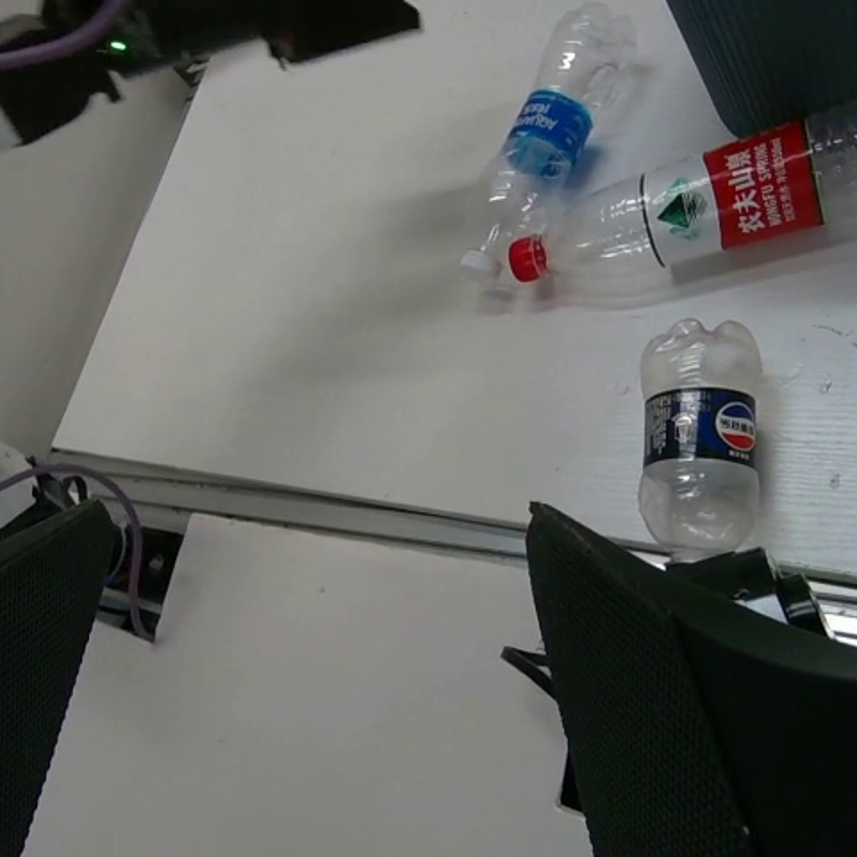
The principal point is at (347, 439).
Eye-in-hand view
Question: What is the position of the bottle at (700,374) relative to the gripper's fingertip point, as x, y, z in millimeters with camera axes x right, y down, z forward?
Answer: (198, -52, 228)

